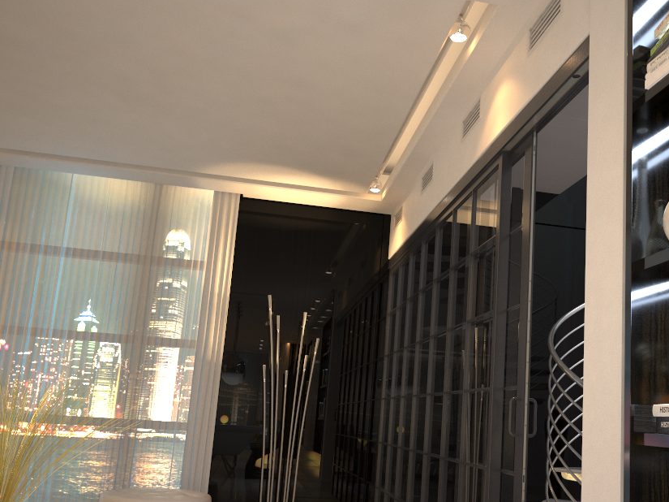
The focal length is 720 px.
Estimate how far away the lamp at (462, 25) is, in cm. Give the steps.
Opposite edges: (463, 17), (451, 41)
Physical size ≈ 12.4 cm
Size in pixels = √((463 - 451)² + (41 - 17)²) = 27 px
Depth = focal length · physical size / size in pixels = 720 · 12.4 / 27 = 330.7 cm
